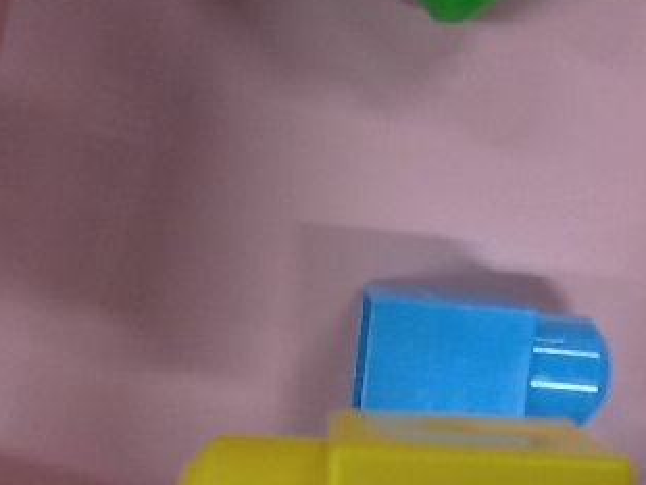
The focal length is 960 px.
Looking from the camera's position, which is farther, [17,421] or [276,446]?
[17,421]

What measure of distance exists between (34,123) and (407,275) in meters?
0.103

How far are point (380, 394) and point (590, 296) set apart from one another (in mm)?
69

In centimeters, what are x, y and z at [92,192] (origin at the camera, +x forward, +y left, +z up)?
(24.8, 5.9, 1.3)

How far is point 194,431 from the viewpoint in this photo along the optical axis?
0.252 meters

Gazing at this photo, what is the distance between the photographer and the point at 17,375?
9.83 inches

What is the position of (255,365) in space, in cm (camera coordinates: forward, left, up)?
(25.1, 1.8, -3.2)

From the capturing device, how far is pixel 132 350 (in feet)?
0.820

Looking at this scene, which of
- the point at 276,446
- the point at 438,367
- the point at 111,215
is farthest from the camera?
the point at 111,215

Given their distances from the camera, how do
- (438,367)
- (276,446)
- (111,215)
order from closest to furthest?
(276,446), (438,367), (111,215)

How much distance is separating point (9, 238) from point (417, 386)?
0.366ft

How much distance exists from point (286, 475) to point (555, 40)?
0.155 metres

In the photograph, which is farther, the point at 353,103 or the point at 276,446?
the point at 353,103

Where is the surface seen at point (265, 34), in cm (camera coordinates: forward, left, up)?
(24.8, 1.5, 5.2)

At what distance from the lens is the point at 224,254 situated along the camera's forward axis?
0.250 metres

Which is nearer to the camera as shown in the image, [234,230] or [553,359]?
[553,359]

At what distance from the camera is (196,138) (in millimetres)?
248

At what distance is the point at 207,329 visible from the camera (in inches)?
9.85

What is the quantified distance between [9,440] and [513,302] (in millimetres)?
138

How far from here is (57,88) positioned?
24.7cm

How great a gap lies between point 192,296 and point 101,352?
0.028m

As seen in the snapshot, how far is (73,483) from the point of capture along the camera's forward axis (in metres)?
0.252

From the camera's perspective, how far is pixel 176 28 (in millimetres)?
247
